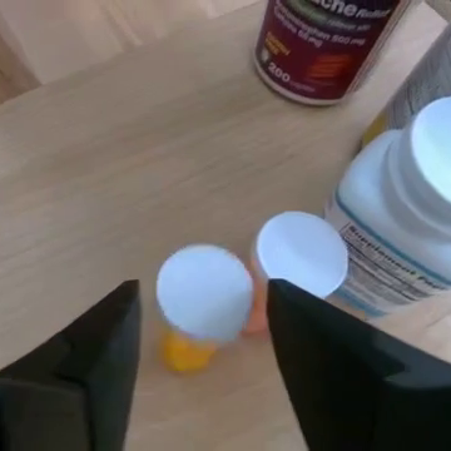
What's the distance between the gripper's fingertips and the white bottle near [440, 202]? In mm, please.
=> 62 mm
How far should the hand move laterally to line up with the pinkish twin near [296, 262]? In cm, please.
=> right: 2.4 cm
